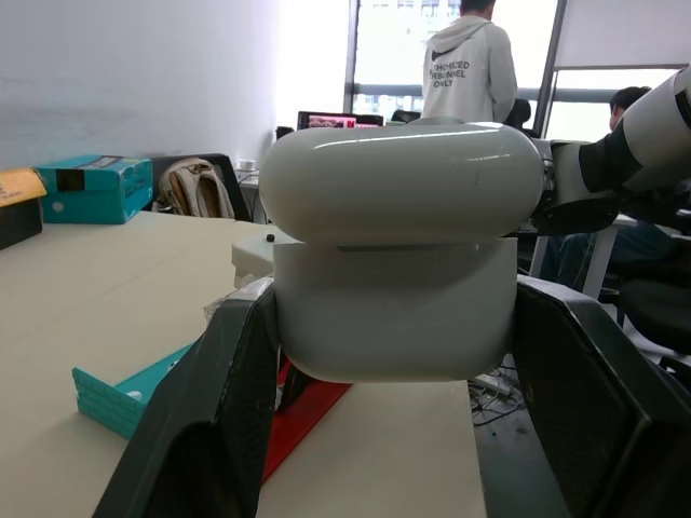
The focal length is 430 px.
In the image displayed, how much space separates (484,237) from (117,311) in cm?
46.8

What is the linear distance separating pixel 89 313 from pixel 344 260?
17.89 inches

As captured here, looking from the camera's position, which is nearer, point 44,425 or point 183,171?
point 44,425

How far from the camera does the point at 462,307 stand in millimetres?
83

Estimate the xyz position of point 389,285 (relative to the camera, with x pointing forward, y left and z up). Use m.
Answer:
(0.084, -0.010, -0.005)

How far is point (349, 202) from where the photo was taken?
0.072 metres

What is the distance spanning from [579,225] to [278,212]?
14.04 inches

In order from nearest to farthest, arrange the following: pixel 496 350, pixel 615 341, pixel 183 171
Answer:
pixel 615 341, pixel 496 350, pixel 183 171

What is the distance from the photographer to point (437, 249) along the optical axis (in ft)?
0.272

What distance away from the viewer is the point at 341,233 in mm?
76

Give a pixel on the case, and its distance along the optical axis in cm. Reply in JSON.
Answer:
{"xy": [400, 271], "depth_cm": 8.4}

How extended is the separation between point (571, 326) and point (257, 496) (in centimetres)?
6.1

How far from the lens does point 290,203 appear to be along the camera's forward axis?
0.243ft

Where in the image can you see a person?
(470, 65)

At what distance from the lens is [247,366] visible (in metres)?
0.070

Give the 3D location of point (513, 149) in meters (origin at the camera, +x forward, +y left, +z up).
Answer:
(0.072, -0.030, 0.019)

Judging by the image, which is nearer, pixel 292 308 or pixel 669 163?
pixel 292 308

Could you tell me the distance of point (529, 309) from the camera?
0.085 m

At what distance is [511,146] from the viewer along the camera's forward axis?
7.2 cm
